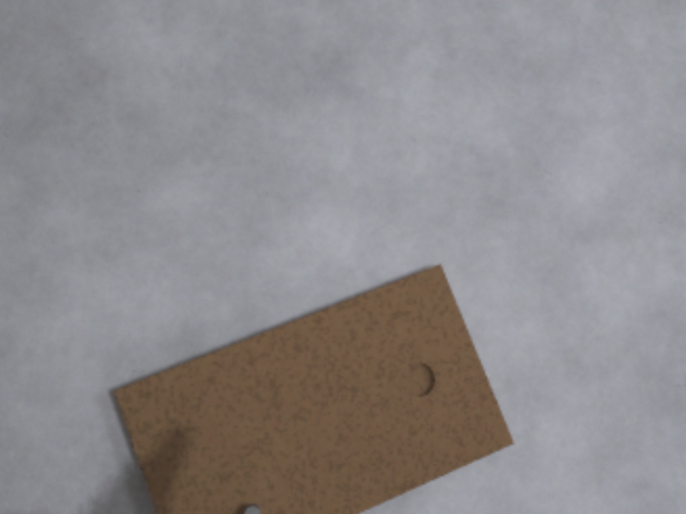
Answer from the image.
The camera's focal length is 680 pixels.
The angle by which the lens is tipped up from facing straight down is 11°.
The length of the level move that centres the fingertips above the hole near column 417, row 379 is 2.4 inches.
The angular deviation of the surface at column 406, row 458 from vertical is 90°.
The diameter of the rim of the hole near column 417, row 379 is 0.7 inches.
